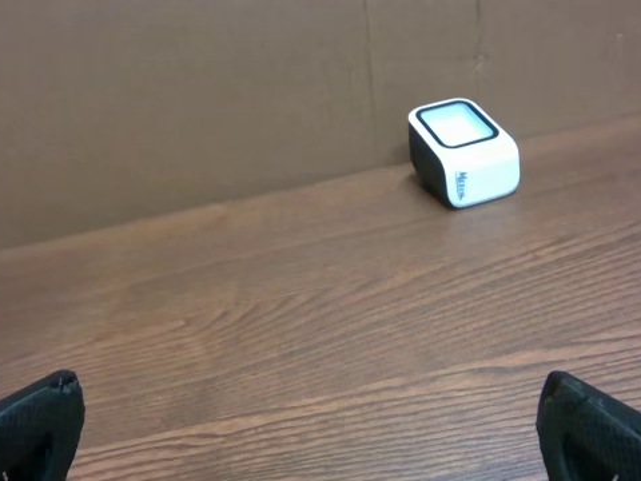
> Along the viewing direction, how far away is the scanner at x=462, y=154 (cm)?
Somewhere near 47.0 cm.
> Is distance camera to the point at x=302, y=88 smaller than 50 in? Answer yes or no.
Yes
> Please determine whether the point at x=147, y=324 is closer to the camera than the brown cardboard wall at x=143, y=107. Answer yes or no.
Yes
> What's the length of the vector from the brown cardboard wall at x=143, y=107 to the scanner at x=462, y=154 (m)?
It's about 0.400 m.
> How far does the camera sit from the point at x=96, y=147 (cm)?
Looks like 57.1 cm.
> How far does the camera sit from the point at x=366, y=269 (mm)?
Depth: 425 mm.
